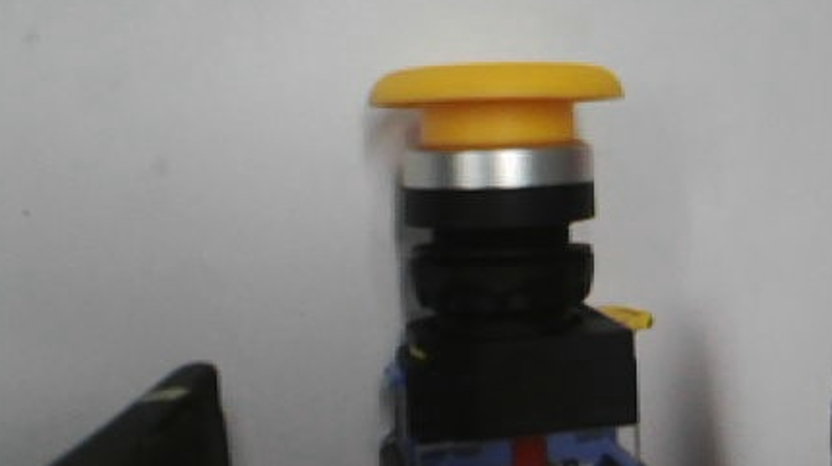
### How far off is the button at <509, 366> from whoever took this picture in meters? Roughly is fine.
0.12 m

